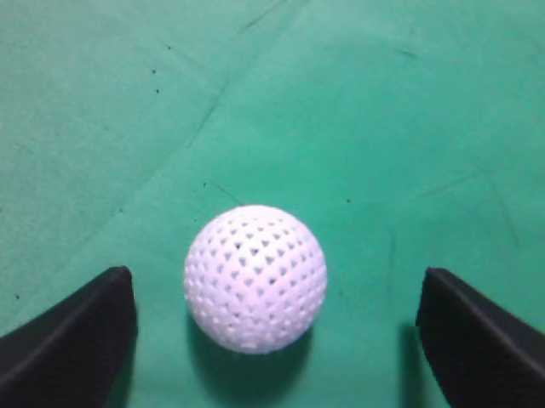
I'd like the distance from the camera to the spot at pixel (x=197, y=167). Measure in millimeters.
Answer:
About 143mm
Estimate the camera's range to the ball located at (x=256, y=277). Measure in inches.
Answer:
About 3.9in
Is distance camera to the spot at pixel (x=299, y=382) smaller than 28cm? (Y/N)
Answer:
Y
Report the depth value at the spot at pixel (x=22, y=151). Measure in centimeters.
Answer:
About 13.7cm
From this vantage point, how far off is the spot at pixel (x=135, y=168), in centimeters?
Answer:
About 14.0cm
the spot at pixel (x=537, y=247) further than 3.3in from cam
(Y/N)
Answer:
Y
